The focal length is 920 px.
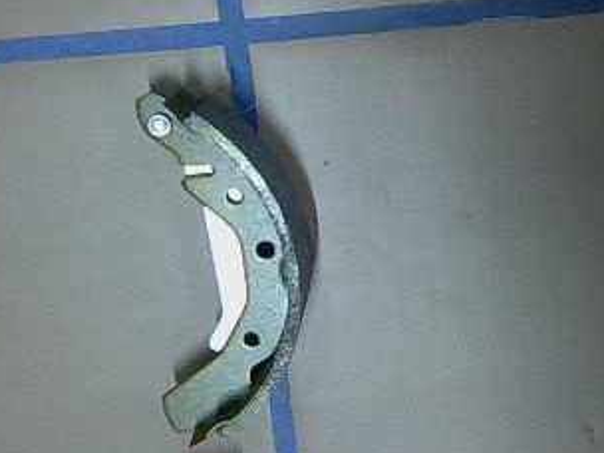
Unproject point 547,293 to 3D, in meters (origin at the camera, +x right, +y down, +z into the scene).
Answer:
(0.105, 0.028, 0.394)

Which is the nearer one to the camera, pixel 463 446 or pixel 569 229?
pixel 569 229

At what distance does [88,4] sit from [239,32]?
0.204 feet

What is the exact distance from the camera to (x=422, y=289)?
1.311 feet

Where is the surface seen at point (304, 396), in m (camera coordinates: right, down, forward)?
(0.001, 0.077, 0.425)

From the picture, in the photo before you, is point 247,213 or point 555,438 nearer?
point 247,213

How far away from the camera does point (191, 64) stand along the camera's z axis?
1.227 ft

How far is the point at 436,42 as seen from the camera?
35.9 cm

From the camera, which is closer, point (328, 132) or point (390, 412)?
point (328, 132)

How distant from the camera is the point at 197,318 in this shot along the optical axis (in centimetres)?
41.6

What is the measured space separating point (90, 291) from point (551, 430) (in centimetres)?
21.6

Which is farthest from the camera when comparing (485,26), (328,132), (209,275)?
(209,275)

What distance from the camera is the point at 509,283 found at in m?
0.394

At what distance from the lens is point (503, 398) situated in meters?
0.415

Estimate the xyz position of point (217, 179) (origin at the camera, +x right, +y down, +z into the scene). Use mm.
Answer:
(-34, -19, 371)

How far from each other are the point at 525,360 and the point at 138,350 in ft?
0.569

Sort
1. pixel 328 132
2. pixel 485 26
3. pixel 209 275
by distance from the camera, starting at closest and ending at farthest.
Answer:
pixel 485 26, pixel 328 132, pixel 209 275

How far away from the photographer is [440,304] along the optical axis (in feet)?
1.317

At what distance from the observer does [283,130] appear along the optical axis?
1.246ft

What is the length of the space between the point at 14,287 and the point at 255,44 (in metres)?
0.157

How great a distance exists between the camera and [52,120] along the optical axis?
1.276 feet

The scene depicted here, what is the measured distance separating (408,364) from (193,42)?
6.66 inches

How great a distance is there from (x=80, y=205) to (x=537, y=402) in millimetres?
219
